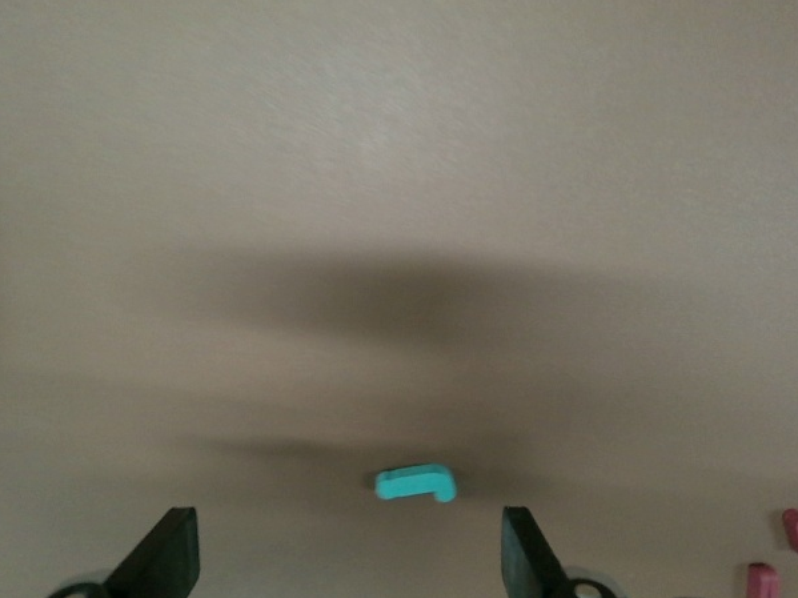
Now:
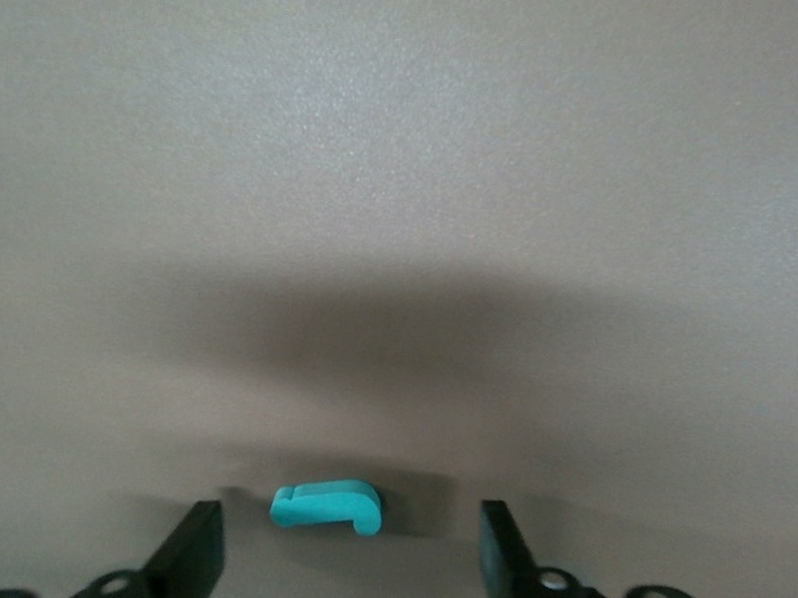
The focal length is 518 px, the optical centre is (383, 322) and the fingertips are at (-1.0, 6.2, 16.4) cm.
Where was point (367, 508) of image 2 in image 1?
[444, 482]
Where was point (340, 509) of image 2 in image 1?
[424, 485]
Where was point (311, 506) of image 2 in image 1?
[404, 484]
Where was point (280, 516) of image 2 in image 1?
[383, 492]
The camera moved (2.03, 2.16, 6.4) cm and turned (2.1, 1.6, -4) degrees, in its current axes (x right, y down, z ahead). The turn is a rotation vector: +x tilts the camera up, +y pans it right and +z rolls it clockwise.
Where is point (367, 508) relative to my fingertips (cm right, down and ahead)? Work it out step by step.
Same point in image 1: (444, 482)
Lens distortion: small
Without the rotation = (444, 482) rotated by (-2.1, -1.6, 4) degrees = (418, 506)
Shift in x = 418 − 367 = 51 px
Pixels from centre = 418 − 383 = 35 px
Depth = (focal length × move right − pixels from centre × move ahead) / shift = (518 × 2.03 − 35 × 6.4) / 51 = (1051.54 − 224) / 51 = 827.54 / 51 = 16.2 cm
Right of the camera = (x − centre x) × depth / focal length = (367 − 383) × 16.2 / 518 = -0.5 cm
Down from the camera = (y − centre y) × depth / focal length = (508 − 322) × 16.2 / 518 = 5.8 cm
Offset = (right, down, depth) − fingertips = (-0.5, 5.8, 16.2) − (-1.0, 6.2, 16.4) = (0.5, -0.4, -0.2) cm
Between the fingers? yes
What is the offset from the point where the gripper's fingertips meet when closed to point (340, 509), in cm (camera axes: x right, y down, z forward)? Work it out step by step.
Same point in image 1: (424, 485)
Lens distortion: small
Without the rotation = (424, 485) rotated by (-2.1, -1.6, 4) degrees = (398, 508)
Shift in x = 398 − 340 = 58 px
Pixels from centre = 398 − 383 = 15 px
Depth = (focal length × move right − pixels from centre × move ahead) / shift = (518 × 2.03 − 15 × 6.4) / 58 = (1051.54 − 96) / 58 = 955.54 / 58 = 16.5 cm
Right of the camera = (x − centre x) × depth / focal length = (340 − 383) × 16.5 / 518 = -1.4 cm
Down from the camera = (y − centre y) × depth / focal length = (509 − 322) × 16.5 / 518 = 6.0 cm
Offset = (right, down, depth) − fingertips = (-1.4, 6.0, 16.5) − (-1.0, 6.2, 16.4) = (-0.4, -0.2, 0.1) cm
Between the fingers? yes
